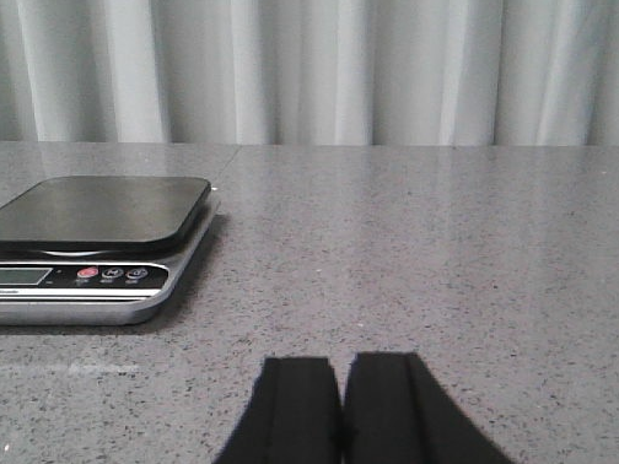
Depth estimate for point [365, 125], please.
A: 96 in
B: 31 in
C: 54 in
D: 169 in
B
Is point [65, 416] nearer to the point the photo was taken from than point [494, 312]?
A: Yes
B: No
A
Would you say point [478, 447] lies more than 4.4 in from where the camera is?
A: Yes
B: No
B
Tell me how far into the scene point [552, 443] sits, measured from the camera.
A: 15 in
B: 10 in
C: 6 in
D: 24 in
B
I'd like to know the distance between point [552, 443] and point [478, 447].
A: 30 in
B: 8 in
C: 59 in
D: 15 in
B
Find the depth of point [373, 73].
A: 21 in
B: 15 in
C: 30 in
C
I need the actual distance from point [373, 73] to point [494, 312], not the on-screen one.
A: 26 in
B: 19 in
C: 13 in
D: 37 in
B
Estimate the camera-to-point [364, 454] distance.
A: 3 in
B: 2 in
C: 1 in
A
